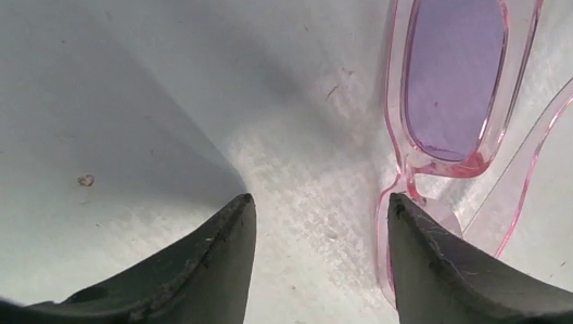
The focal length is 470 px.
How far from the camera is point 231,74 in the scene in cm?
12.8

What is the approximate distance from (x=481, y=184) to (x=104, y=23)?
0.149 metres

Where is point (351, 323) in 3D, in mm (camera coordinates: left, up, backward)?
(-29, -71, -206)

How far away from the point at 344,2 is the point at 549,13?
78mm

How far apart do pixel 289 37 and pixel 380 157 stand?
56 millimetres

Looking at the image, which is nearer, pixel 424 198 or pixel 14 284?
pixel 14 284

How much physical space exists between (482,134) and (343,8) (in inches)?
3.10

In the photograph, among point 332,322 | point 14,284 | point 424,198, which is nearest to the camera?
point 14,284

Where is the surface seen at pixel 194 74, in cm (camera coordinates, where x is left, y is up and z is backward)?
(2.4, 2.3, -12.5)

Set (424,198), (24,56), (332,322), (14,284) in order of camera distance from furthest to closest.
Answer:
(332,322) > (424,198) > (14,284) > (24,56)

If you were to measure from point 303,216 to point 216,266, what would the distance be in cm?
7.1

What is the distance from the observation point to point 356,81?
142 millimetres

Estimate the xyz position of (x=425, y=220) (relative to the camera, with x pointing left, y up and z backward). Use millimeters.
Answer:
(-35, -14, -113)

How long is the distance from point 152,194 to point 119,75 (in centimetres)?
3.8

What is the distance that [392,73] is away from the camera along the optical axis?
144mm

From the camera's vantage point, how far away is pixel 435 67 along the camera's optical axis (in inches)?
5.76

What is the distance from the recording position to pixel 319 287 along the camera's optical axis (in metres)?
0.187

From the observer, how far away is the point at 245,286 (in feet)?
0.423

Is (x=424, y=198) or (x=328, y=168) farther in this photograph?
(x=424, y=198)

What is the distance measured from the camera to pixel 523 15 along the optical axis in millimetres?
147

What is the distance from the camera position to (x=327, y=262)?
181mm

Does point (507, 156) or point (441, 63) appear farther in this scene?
point (507, 156)

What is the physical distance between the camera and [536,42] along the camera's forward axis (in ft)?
0.510
